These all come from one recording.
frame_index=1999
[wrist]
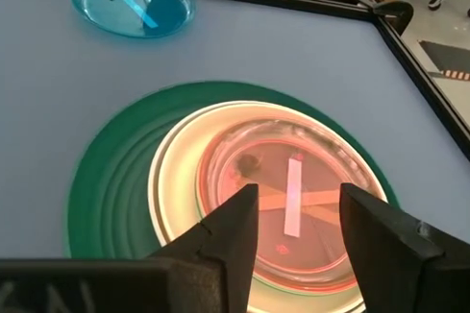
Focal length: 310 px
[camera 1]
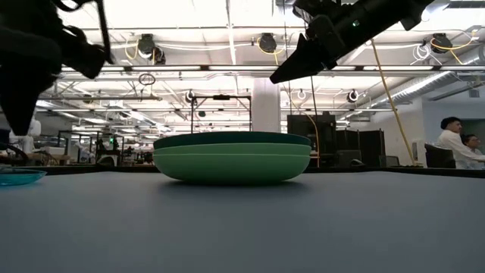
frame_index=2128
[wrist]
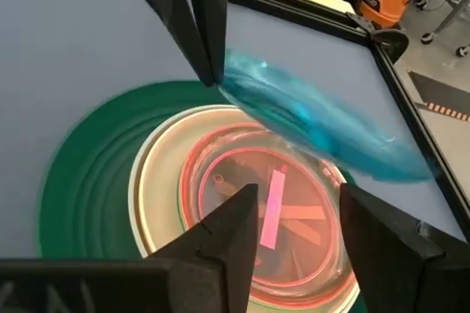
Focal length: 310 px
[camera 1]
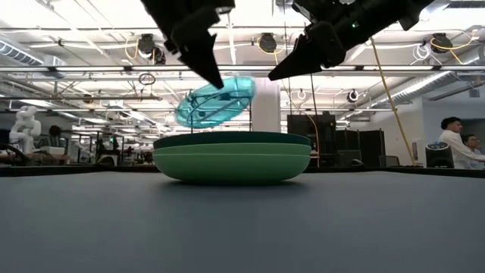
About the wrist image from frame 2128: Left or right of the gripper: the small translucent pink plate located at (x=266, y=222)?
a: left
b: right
a
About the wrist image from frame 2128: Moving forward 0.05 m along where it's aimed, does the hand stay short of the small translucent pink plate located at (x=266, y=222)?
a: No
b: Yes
b
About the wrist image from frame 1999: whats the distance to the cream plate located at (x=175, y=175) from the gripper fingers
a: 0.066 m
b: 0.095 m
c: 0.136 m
c
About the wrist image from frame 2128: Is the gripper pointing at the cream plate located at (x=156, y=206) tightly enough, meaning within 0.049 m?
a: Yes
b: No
b
